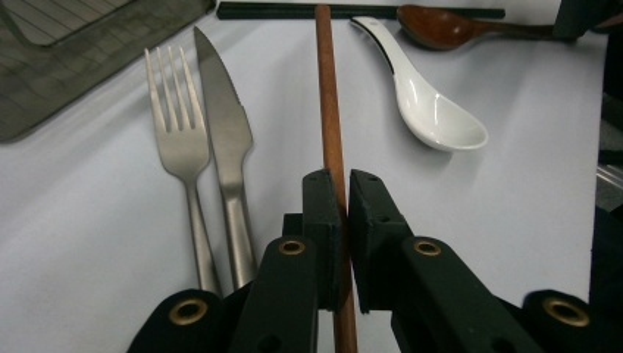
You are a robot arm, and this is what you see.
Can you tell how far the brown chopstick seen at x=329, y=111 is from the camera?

The depth is 4.7in.

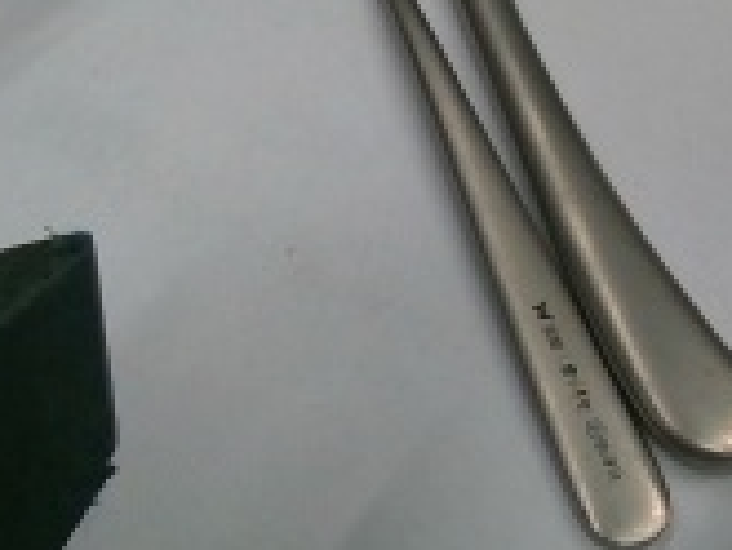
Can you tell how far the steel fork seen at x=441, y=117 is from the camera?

The depth is 6.8in.

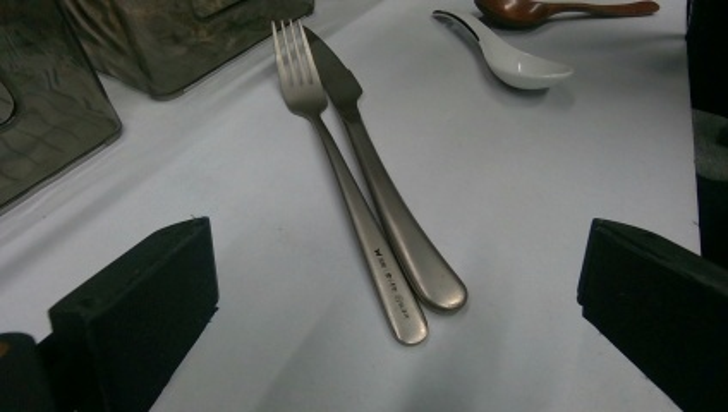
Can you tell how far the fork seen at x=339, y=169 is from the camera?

The depth is 7.0in.

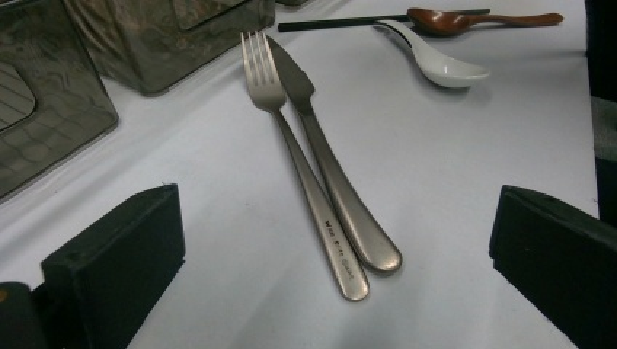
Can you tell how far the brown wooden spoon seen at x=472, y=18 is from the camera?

The depth is 11.7in.

